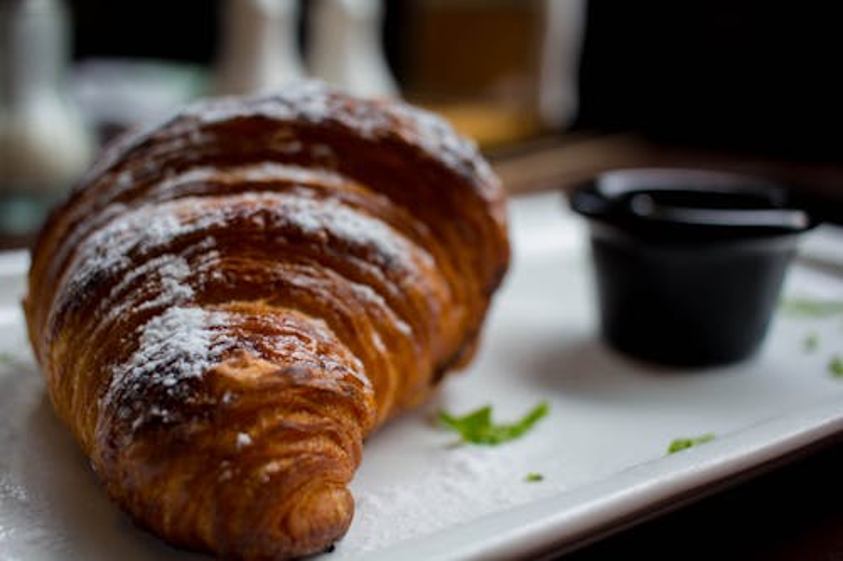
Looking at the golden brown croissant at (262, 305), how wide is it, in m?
0.082 m.
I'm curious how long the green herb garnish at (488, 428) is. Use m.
0.024 m.
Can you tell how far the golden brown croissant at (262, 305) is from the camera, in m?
0.308 m.
